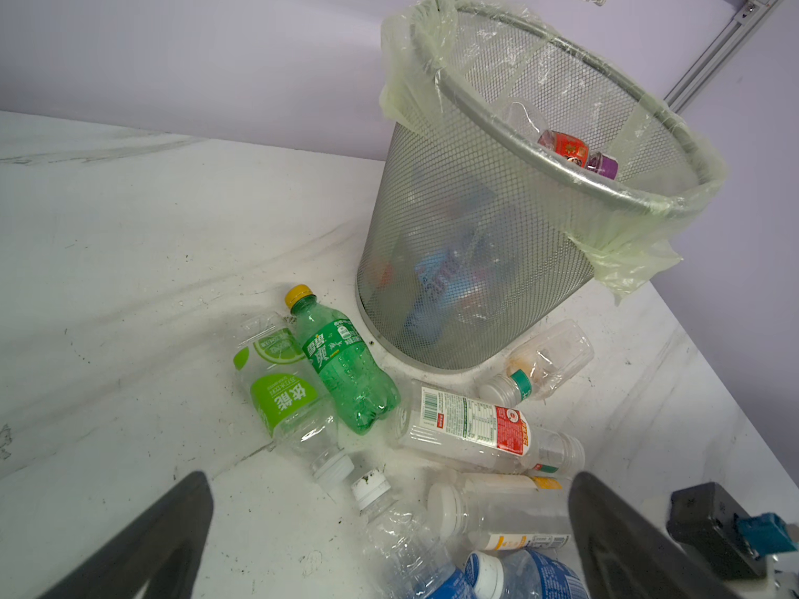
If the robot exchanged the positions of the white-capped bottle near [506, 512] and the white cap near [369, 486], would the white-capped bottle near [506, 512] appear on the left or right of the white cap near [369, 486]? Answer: left
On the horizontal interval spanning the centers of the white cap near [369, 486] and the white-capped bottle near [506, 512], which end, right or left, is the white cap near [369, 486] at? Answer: left
